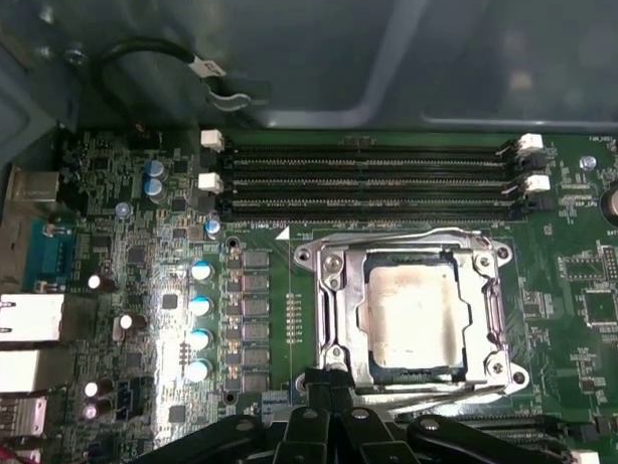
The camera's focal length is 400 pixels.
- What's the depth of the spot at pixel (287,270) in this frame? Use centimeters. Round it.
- The spot at pixel (287,270) lies at roughly 18 cm from the camera.
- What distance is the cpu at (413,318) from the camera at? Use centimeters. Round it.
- The depth of the cpu at (413,318) is 17 cm.
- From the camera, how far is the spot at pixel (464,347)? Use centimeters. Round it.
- The distance from the camera to the spot at pixel (464,347) is 17 cm.
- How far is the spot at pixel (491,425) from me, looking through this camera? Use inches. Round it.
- From the viewpoint of this photo, the spot at pixel (491,425) is 7 in away.
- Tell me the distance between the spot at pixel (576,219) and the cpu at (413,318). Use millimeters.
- The straight-line distance between the spot at pixel (576,219) and the cpu at (413,318) is 102 mm.
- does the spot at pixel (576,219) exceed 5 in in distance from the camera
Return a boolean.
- true
